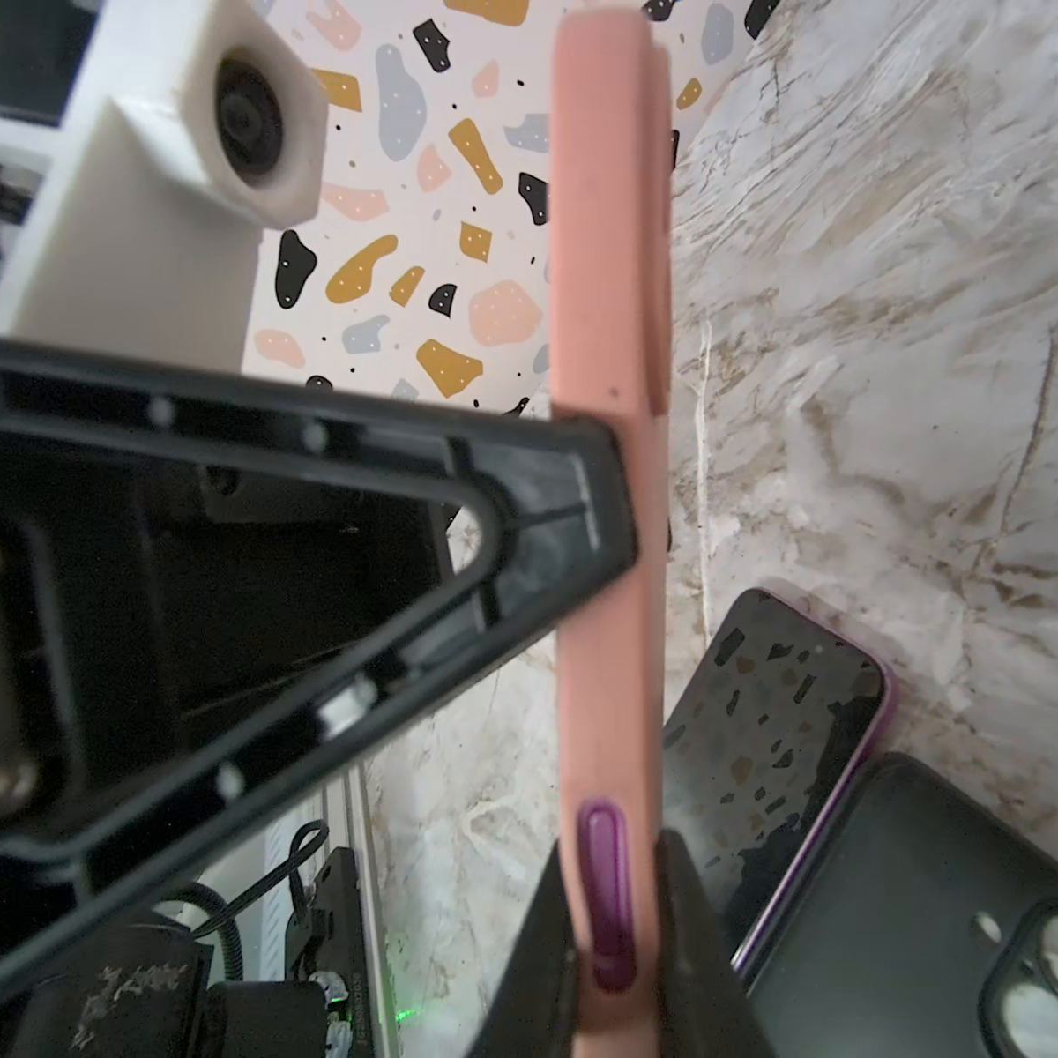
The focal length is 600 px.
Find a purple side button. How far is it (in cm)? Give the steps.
Pixel: (605, 897)
Opposite edges: (599, 798), (613, 991)
Apparent size = √((613 - 599)² + (991 - 798)²) = 194 px
Physical size ≈ 2.2 cm
Distance from the camera = focal length × physical size / apparent size = 600 × 2.2 / 194 = 6.8 cm
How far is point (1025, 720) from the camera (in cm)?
16.1
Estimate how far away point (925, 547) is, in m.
0.200
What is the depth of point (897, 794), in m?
0.170
